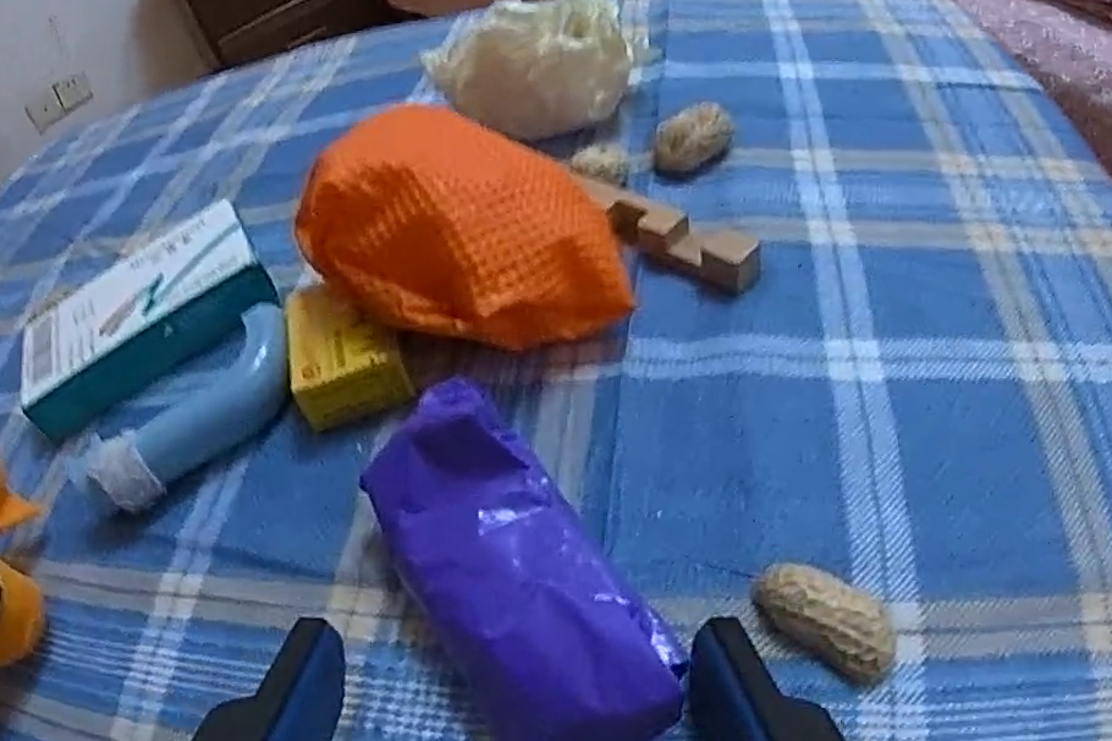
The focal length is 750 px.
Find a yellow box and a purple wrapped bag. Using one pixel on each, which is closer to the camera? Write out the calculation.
Yellow box: pixel (342, 356), depth ≈ 17.6 cm
Purple wrapped bag: pixel (521, 594), depth ≈ 12.0 cm
Comparison: 12.0 < 17.6
Closer to the camera: purple wrapped bag
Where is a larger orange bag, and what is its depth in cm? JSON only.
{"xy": [458, 230], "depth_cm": 15.7}
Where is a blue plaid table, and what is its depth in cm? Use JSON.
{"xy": [935, 449], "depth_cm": 14.1}
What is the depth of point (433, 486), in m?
0.14
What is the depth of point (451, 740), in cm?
13.0
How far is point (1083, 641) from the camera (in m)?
0.11
